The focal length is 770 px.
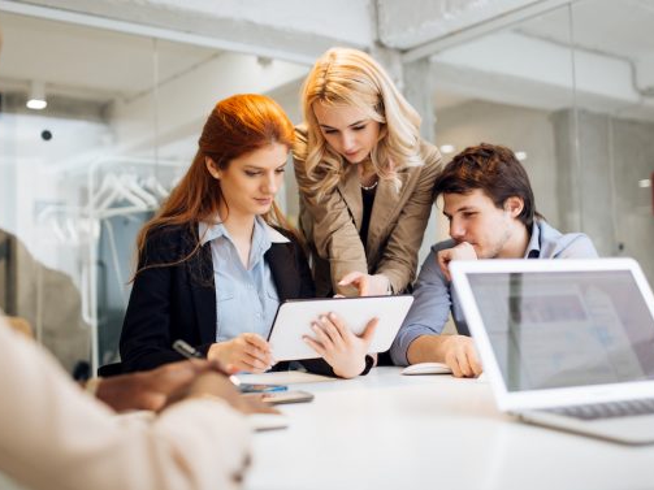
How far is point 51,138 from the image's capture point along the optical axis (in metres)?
3.06

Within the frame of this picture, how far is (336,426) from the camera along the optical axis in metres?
1.07

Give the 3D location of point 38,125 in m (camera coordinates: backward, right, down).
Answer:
(-3.02, -1.14, -0.47)

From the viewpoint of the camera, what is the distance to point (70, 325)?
3046mm

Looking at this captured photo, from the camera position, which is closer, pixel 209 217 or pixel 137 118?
pixel 209 217

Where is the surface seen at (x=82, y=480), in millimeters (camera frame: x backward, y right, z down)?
(-581, -185, 178)

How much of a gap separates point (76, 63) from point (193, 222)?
1.44m

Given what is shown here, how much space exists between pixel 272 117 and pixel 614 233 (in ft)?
6.13

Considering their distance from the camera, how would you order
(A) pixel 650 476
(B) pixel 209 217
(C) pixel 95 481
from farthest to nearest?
(B) pixel 209 217 → (A) pixel 650 476 → (C) pixel 95 481

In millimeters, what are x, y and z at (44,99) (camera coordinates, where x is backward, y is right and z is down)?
(-3033, -1118, -577)

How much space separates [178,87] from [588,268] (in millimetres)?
2451

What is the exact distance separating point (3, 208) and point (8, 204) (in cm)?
3

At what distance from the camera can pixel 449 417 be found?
1.12 meters

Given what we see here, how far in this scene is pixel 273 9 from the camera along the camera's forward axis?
3.19 metres

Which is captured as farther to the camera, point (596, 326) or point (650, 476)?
point (596, 326)

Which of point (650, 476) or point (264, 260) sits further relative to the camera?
point (264, 260)

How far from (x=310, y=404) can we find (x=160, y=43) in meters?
2.39

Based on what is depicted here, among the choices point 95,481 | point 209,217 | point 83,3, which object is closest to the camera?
point 95,481

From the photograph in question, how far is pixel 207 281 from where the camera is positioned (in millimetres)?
1934

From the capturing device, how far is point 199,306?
1912 millimetres

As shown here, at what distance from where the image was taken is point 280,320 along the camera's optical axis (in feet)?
5.00

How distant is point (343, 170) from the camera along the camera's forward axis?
2.32 metres

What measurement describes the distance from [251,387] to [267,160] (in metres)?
0.76
